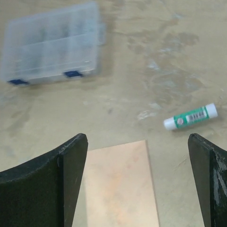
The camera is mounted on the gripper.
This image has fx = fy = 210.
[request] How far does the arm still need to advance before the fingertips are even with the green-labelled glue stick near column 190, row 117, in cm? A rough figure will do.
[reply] approximately 12 centimeters
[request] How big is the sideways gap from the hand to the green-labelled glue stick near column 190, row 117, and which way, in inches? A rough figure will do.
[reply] right: 3 inches
